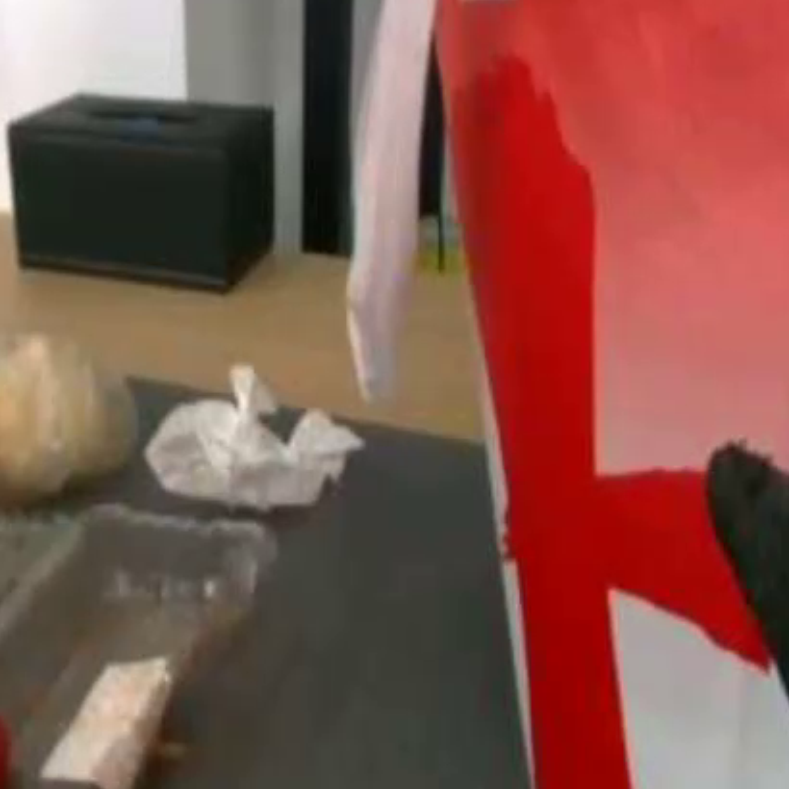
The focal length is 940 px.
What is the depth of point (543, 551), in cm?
24.3
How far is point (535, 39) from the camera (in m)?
0.21
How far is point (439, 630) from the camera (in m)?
0.42
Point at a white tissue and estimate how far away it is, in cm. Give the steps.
Pixel: (212, 449)
Opposite edges: (177, 408), (317, 496)
Apparent span = √((317 - 177)² + (496 - 408)²) = 165 px
Physical span ≈ 8.3 cm
Depth = focal length × physical span / apparent span = 940 × 8.3 / 165 = 47.3 cm
